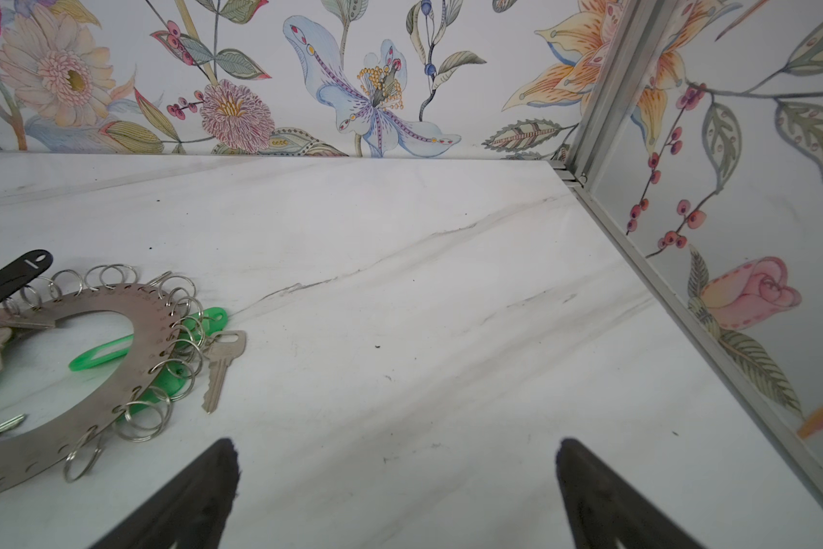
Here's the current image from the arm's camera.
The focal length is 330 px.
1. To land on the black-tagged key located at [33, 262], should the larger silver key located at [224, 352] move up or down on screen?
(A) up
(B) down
(A)
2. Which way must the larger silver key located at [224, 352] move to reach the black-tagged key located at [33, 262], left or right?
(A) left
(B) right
(A)
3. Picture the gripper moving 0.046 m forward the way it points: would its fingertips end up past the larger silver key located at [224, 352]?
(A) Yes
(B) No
(B)
